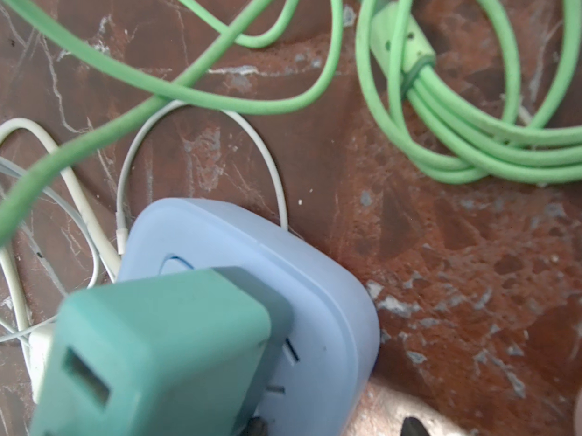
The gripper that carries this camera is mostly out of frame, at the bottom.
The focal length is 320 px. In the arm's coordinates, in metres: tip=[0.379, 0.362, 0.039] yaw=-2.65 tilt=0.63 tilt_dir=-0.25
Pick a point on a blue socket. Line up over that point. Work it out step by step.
Blue socket: at (320, 318)
Going straight down, the gripper lands at: (326, 431)
Error right in the picture ≈ 0.002 m
Error up in the picture ≈ 0.034 m
Picture right, in the arm's axes = (cos(yaw), sin(yaw)) = (cos(-2.65), sin(-2.65)) = (-0.882, -0.472)
Picture up, in the arm's axes = (-sin(yaw), cos(yaw)) = (0.472, -0.882)
Move = error right · picture right + error up · picture up = 0.002 · (-0.882, -0.472) + 0.034 · (0.472, -0.882) = (0.014, -0.031) m
Target = tip + move = (0.379, 0.362) + (0.014, -0.031) = (0.393, 0.331) m
Distance to move = √(0.014² + (-0.031)²) = 0.034 m
Lined up before moving (within 0.02 m)? 0.034 ≥ 0.02, so no
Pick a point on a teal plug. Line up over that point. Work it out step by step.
Teal plug: at (146, 356)
Going straight down, the gripper lands at: (326, 431)
Error right in the picture ≈ -0.006 m
Error up in the picture ≈ 0.037 m
Picture right, in the arm's axes = (cos(yaw), sin(yaw)) = (cos(-2.65), sin(-2.65)) = (-0.882, -0.472)
Picture up, in the arm's axes = (-sin(yaw), cos(yaw)) = (0.472, -0.882)
Move = error right · picture right + error up · picture up = -0.006 · (-0.882, -0.472) + 0.037 · (0.472, -0.882) = (0.023, -0.030) m
Target = tip + move = (0.379, 0.362) + (0.023, -0.030) = (0.402, 0.332) m
Distance to move = √(0.023² + (-0.030)²) = 0.038 m
Lined up before moving (within 0.02 m)? 0.038 ≥ 0.02, so no
